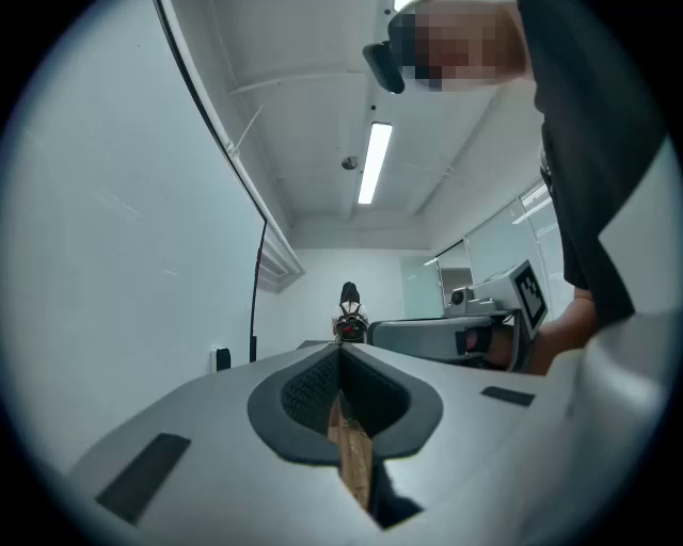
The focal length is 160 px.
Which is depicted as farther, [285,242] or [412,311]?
[412,311]

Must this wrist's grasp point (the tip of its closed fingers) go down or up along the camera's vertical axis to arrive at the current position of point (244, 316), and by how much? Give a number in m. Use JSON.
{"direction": "down", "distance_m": 0.129}

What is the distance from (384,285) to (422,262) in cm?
96.5

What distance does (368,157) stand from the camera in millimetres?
1520

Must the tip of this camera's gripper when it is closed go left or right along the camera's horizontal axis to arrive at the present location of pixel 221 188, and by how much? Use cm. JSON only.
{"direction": "left", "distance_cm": 36.6}

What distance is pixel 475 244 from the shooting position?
2.14m

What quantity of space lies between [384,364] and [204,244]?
48.2 centimetres

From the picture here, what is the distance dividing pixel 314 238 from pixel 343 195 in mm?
1034

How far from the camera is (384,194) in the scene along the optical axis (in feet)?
9.22

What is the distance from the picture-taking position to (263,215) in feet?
2.33

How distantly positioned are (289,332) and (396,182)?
10.595 feet

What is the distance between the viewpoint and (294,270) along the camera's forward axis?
2787 millimetres

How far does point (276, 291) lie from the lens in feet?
9.30

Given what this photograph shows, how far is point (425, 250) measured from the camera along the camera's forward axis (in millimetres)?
3168

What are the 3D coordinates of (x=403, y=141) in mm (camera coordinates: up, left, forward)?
(1755, -861, 1758)

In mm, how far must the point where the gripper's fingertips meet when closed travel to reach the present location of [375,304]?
2849

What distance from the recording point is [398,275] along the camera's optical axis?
3000 millimetres

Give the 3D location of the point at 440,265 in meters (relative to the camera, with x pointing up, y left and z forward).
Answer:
(0.108, -2.119, 3.104)

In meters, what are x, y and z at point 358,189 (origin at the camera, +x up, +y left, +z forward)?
(1.468, -0.317, 2.724)

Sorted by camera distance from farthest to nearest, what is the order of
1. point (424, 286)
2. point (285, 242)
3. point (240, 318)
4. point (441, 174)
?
point (424, 286) > point (441, 174) > point (285, 242) > point (240, 318)

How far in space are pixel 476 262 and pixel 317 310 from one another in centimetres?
280.6

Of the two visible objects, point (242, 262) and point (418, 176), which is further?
point (418, 176)

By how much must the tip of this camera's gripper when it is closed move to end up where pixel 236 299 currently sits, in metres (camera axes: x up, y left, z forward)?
(-0.051, 0.380, 0.403)

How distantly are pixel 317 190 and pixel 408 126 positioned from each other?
1.74m

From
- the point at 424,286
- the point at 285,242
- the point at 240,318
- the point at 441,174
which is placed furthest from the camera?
the point at 424,286

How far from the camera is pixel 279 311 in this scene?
108.56 inches

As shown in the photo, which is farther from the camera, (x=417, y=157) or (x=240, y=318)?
(x=417, y=157)
